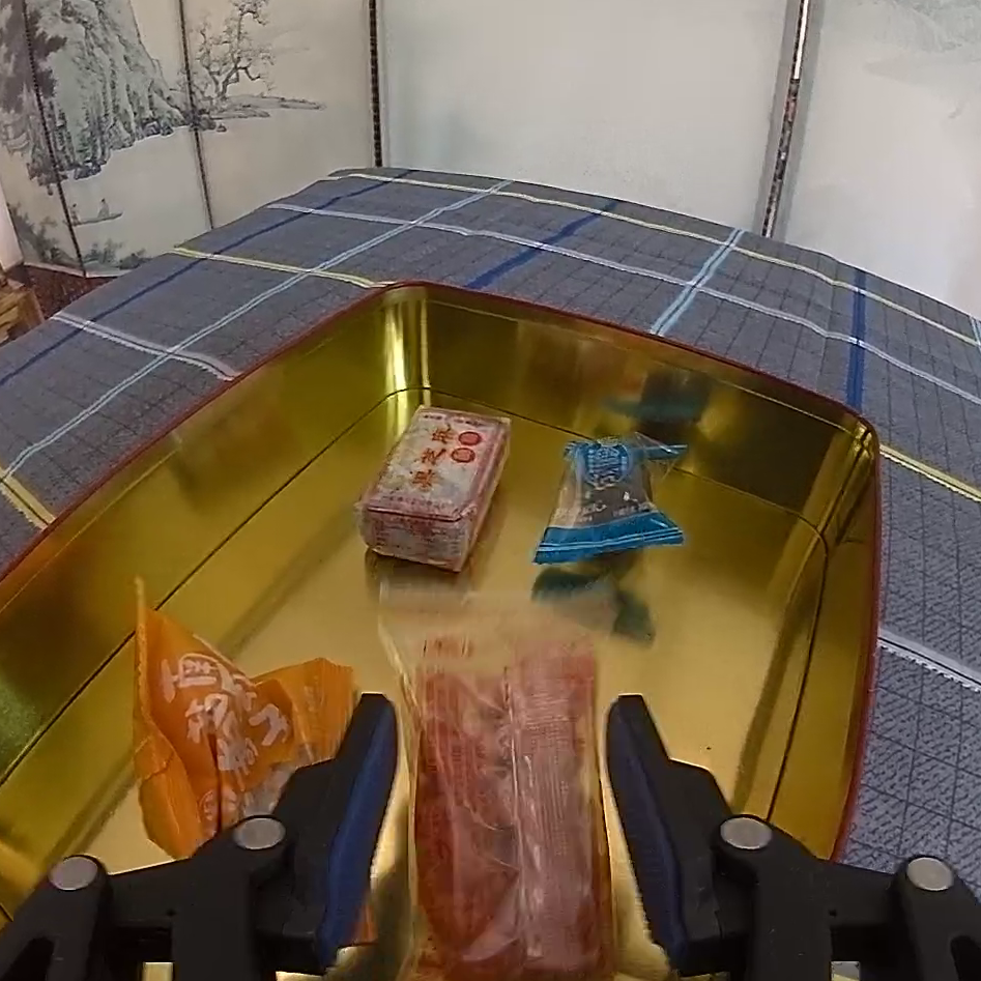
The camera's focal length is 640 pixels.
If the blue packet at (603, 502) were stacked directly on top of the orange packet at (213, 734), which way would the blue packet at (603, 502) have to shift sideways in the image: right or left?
left
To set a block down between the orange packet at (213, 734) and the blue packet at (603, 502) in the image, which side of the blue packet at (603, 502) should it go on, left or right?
left
